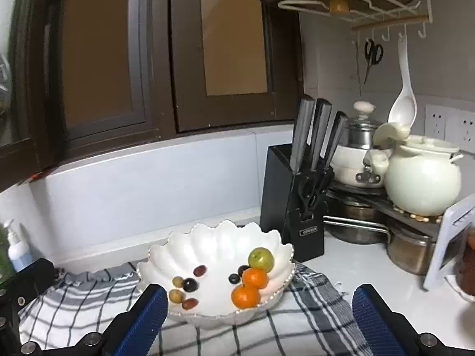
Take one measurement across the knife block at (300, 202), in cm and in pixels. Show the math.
Real span: about 14.1 cm
Edge pixels: (261, 201), (325, 204)
Span in the image = sqrt((325 - 261)^2 + (204 - 201)^2) = 64 px
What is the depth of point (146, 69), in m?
0.540
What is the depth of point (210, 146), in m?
0.551
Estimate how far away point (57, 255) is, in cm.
47.2
